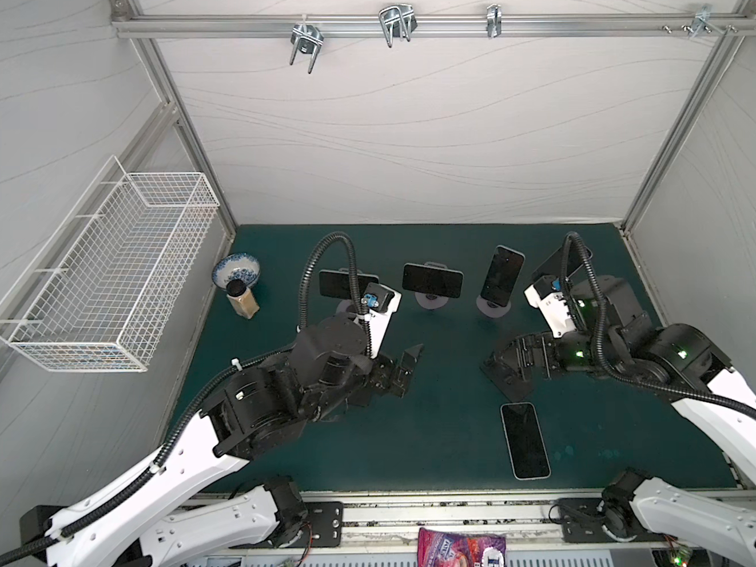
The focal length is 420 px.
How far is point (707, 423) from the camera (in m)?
0.450
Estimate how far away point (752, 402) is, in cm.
44.1
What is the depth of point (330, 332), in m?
0.455
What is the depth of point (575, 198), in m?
1.213
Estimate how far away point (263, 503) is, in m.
0.627
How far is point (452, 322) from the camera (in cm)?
107.2
